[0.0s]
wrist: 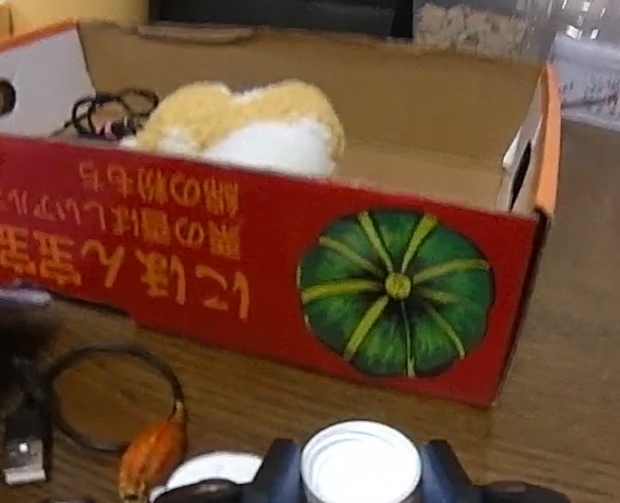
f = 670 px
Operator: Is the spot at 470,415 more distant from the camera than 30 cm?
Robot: No
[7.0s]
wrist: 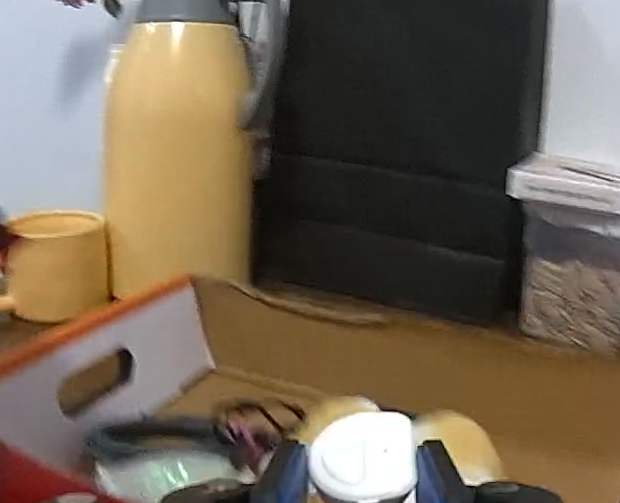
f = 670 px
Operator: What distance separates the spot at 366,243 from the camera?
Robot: 63.7 cm
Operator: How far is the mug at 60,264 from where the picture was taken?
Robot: 53.4 cm
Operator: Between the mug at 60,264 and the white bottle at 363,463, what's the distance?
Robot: 45.4 cm
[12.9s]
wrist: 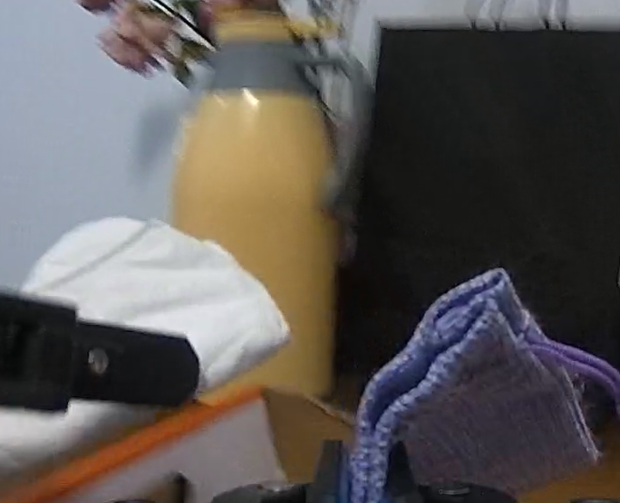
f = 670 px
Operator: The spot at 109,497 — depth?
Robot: 29.2 cm
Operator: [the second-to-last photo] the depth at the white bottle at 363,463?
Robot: 13.8 cm
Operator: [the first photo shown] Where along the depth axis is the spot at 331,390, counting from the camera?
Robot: 21.5 cm
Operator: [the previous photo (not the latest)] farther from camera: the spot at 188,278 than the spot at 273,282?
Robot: No
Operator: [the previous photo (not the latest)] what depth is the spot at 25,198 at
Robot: 105.0 cm
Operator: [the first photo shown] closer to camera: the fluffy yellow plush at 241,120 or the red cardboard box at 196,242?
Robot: The red cardboard box
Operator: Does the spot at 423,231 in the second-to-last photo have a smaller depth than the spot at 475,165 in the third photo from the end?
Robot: No
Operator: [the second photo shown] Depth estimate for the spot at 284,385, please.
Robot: 44.5 cm
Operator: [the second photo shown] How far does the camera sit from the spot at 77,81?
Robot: 94.0 cm
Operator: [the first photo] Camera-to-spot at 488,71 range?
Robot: 37.1 cm
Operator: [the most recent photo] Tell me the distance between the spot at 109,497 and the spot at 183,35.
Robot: 49.4 cm
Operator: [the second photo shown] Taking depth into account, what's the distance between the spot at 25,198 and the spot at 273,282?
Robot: 58.3 cm
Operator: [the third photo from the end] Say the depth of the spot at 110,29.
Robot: 44.0 cm
